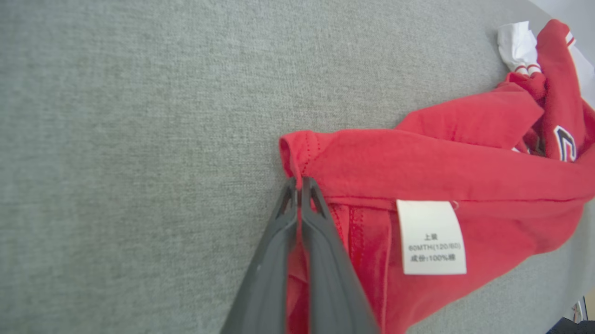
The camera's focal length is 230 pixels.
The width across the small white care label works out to 2.5 centimetres.
